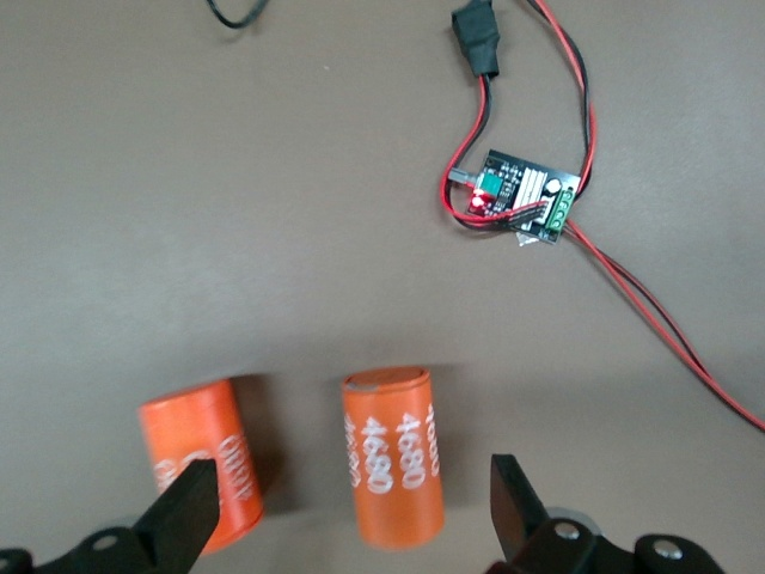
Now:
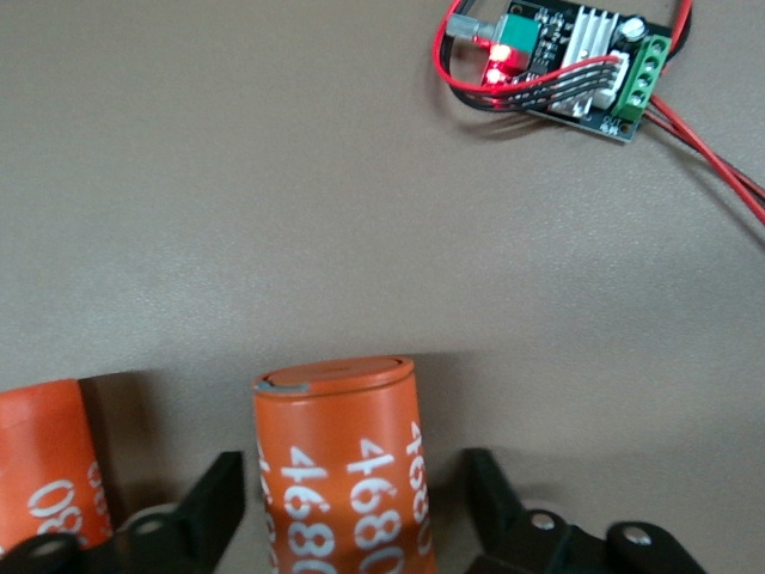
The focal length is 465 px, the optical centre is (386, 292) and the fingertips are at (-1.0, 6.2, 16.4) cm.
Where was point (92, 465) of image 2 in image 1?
[242, 428]
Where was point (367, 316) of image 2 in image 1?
[399, 342]
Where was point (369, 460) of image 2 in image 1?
[408, 424]
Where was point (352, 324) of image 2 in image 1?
[390, 347]
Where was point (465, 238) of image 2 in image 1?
[459, 297]
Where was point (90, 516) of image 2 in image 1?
[246, 456]
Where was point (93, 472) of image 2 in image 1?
[243, 432]
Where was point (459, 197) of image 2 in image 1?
[456, 272]
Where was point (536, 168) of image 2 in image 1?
[501, 256]
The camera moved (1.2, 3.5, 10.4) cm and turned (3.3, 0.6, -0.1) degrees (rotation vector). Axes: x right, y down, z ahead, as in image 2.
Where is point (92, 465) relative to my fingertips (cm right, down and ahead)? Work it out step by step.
Same point in image 1: (242, 428)
Lens distortion: small
Corrected for the turn = (242, 428) rotated by (-3.3, -0.6, 0.1) degrees = (234, 458)
Disparity in x = 234 − 92 = 142 px
Pixels from centre = 234 − 386 = -152 px
Depth = (focal length × move right − pixels from centre × move ahead) / disparity = (465 × 1.2 − (-152) × 10.4) / 142 = (558 − (-1580.8)) / 142 = 2138.8 / 142 = 15.1 cm
Right of the camera ≈ -9.7 cm
Down from the camera ≈ 5.7 cm
From the fingertips = (right, down, depth) − fingertips = (-9.7, 5.7, 15.1) − (-1.0, 6.2, 16.4) = (-8.7, -0.5, -1.3) cm
If I closed now, would that point be between the fingertips? no
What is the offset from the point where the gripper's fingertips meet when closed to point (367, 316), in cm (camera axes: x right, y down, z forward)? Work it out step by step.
Same point in image 1: (399, 342)
Lens distortion: small
Corrected for the turn = (399, 342) rotated by (-3.3, -0.6, 0.1) degrees = (394, 369)
Disparity in y = 369 − 316 = 53 px
Pixels from centre = 369 − 292 = 77 px
Depth = (focal length × move down − pixels from centre × move ahead) / disparity = (465 × 3.5 − 77 × 10.4) / 53 = (1627.5 − 800.8) / 53 = 826.7 / 53 = 15.6 cm
Right of the camera = (x − centre x) × depth / focal length = (367 − 386) × 15.6 / 465 = -0.6 cm
Down from the camera = (y − centre y) × depth / focal length = (316 − 292) × 15.6 / 465 = 0.8 cm
From the fingertips = (right, down, depth) − fingertips = (-0.6, 0.8, 15.6) − (-1.0, 6.2, 16.4) = (0.4, -5.4, -0.8) cm
If I closed now, would that point be between the fingertips? no
